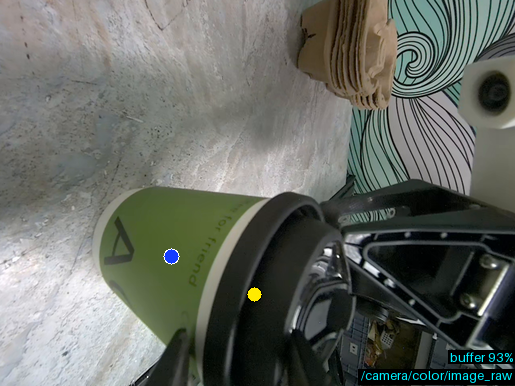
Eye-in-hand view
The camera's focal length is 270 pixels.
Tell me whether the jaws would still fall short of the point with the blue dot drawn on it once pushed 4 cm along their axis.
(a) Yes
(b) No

b

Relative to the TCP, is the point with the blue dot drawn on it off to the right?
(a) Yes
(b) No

b

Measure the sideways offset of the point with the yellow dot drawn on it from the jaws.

right 0.7 cm

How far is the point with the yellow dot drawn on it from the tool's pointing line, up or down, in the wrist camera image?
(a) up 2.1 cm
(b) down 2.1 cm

a

